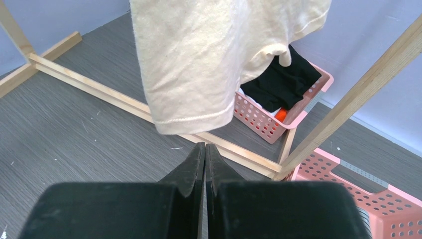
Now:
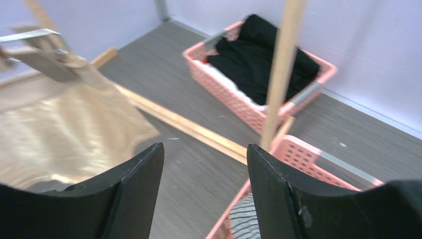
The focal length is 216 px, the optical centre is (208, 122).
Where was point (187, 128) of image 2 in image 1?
[194, 136]
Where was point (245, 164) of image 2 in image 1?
[261, 173]
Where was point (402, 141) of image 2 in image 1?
[380, 143]
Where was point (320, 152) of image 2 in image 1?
[340, 161]
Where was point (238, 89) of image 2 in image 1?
[246, 94]
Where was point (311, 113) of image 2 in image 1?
[307, 118]
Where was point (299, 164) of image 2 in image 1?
[314, 171]
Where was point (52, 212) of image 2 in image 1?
on the gripper
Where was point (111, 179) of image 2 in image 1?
on the gripper
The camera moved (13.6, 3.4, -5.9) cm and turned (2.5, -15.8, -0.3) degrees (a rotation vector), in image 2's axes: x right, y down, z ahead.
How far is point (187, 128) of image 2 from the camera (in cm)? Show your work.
Match in image 1: (194, 136)
Lens distortion: small
With the camera's turn undone = (194, 136) rotated by (-2.5, 15.8, 0.3) degrees = (254, 146)
Disparity in x = 254 - 187 = 67 px
Pixels from centre = 254 - 208 = 46 px
Depth = (focal length * move right - pixels from centre * move ahead) / disparity = (216 * 13.6 - 46 * (-5.9)) / 67 = (2937.6 - (-271.4)) / 67 = 3209 / 67 = 47.9 cm
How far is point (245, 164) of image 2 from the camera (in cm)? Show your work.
Match in image 1: (261, 173)
Lens distortion: small
With the camera's turn undone = (261, 173) rotated by (-2.5, 15.8, 0.3) degrees = (331, 190)
Disparity in x = 331 - 245 = 86 px
Pixels from centre = 331 - 208 = 123 px
Depth = (focal length * move right - pixels from centre * move ahead) / disparity = (216 * 13.6 - 123 * (-5.9)) / 86 = (2937.6 - (-725.7)) / 86 = 3663.3 / 86 = 42.6 cm
